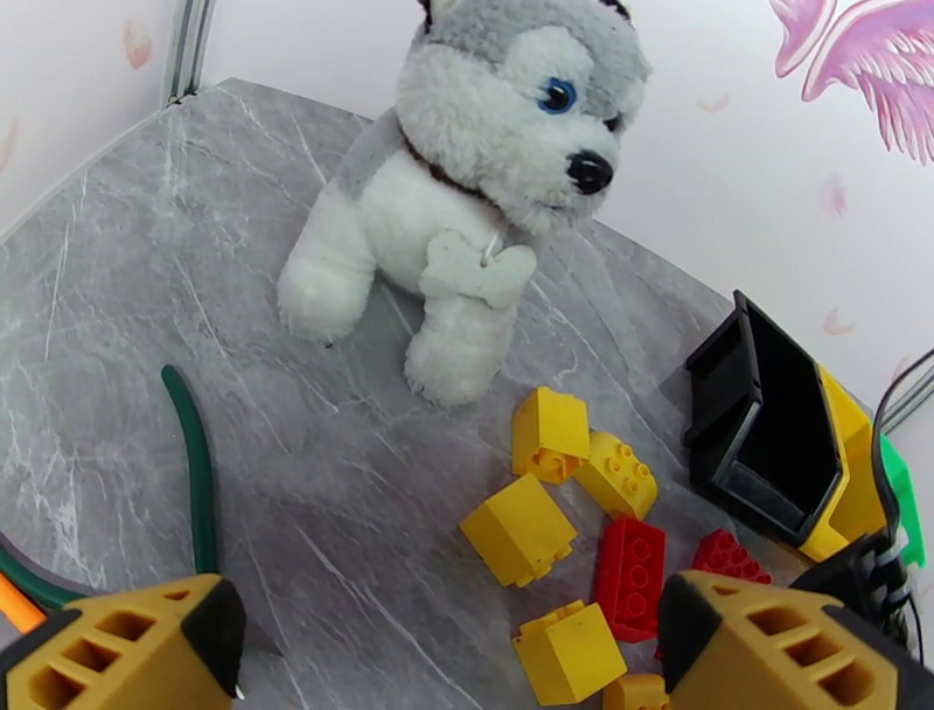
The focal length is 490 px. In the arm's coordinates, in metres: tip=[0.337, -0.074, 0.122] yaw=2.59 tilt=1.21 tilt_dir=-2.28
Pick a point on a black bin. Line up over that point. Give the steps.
Black bin: at (760, 439)
Going straight down, the gripper lands at: (349, 653)
Gap right in the image: about 0.346 m
Gap up in the image: about 0.168 m
Image right, in the arm's axes = (cos(yaw), sin(yaw)) = (cos(2.59), sin(2.59)) = (-0.852, 0.524)
Image up, in the arm's axes = (-sin(yaw), cos(yaw)) = (-0.524, -0.852)
Move = gap right * image right + gap up * image up = 0.346 * (-0.852, 0.524) + 0.168 * (-0.524, -0.852) = (-0.383, 0.038) m
Target = tip + move = (0.337, -0.074) + (-0.383, 0.038) = (-0.046, -0.036) m
Distance to move = sqrt((-0.383)^2 + 0.038^2) = 0.385 m
Already lined up (within 0.02 m)? 0.385 >= 0.02, so no
